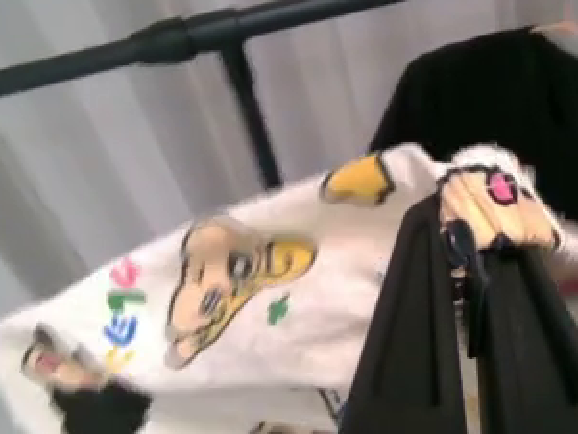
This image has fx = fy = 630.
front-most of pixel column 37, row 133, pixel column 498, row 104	pixel column 498, row 104
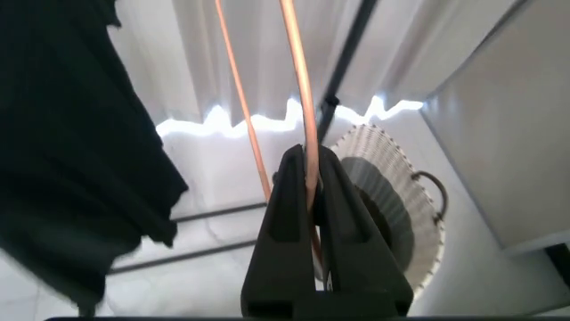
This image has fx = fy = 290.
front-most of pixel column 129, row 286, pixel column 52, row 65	pixel column 52, row 65
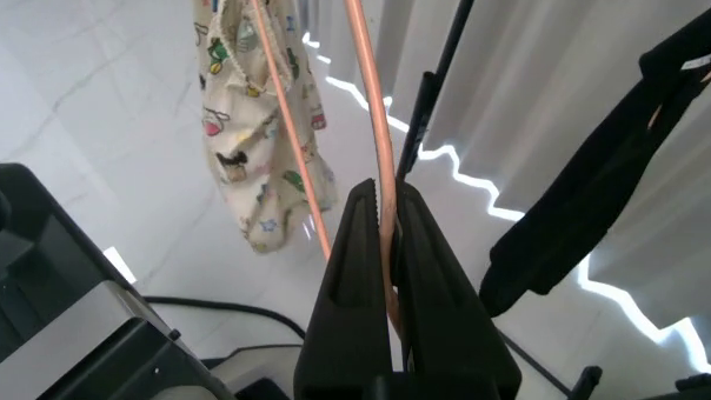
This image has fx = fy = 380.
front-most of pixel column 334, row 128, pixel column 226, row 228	pixel column 226, row 228
